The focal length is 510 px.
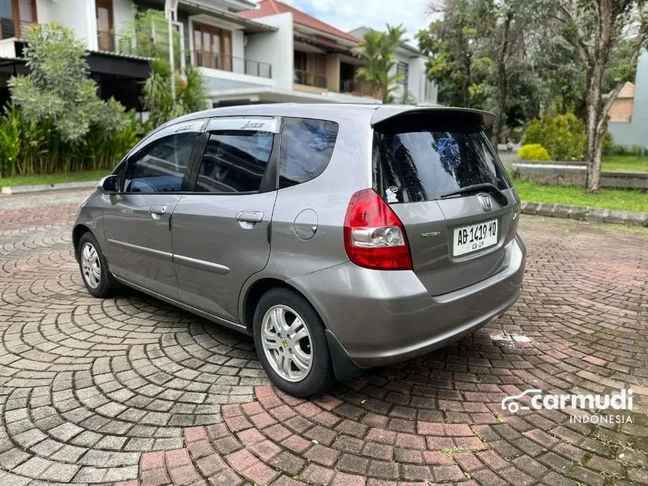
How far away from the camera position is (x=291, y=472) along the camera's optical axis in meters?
2.28

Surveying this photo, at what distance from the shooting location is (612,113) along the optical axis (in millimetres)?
31844

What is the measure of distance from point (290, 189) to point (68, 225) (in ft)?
23.4

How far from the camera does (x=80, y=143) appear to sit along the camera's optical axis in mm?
15805

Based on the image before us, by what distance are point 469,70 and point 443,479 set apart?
100ft

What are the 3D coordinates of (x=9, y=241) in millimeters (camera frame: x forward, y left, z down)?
(7359, 4534, -22)

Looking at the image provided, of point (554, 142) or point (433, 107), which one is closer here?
point (433, 107)

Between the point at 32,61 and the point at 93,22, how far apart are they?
270 inches

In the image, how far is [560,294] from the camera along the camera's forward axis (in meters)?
4.86

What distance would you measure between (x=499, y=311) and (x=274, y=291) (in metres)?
1.40

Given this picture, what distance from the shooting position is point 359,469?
7.55 feet

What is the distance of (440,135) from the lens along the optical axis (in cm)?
299

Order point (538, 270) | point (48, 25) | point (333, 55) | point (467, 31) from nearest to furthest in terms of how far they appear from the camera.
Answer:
point (538, 270), point (48, 25), point (467, 31), point (333, 55)

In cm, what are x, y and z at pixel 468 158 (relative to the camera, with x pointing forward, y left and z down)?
(310, -88, -51)

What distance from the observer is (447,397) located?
2.93 m

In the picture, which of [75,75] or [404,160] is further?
[75,75]

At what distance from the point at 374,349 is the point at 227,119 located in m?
1.85

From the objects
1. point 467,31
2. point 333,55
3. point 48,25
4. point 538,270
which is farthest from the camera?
point 333,55

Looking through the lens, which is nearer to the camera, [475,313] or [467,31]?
[475,313]

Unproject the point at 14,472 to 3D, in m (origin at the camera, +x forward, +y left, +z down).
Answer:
(2.29, 1.39, 1.03)

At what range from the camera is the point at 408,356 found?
2623 millimetres

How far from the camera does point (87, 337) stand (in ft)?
12.4

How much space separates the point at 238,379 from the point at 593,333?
2.70 metres
